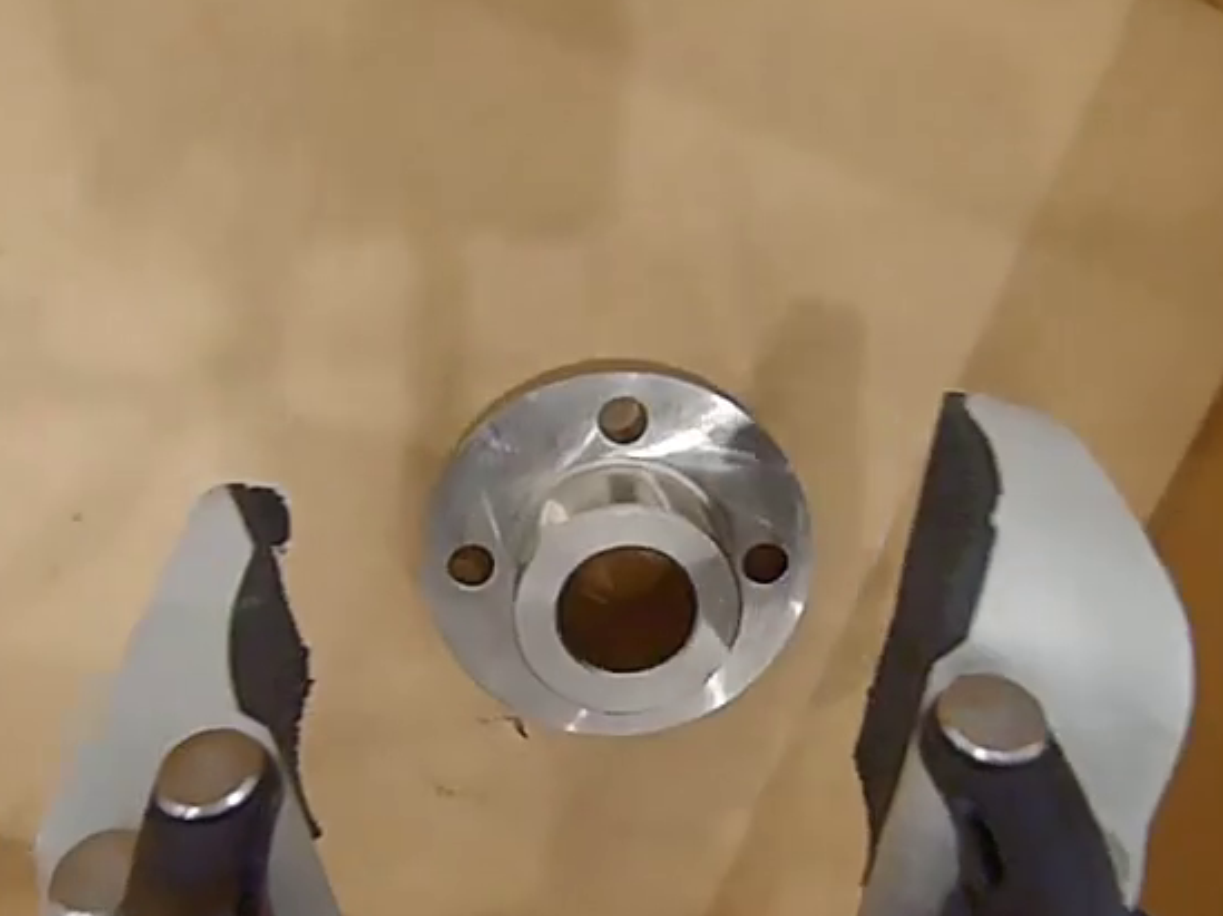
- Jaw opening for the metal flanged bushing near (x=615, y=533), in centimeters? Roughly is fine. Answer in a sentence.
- The metal flanged bushing near (x=615, y=533) is approximately 5 cm in width.
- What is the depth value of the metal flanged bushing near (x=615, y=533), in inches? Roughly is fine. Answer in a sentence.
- In this image, the depth of the metal flanged bushing near (x=615, y=533) is roughly 6 in.
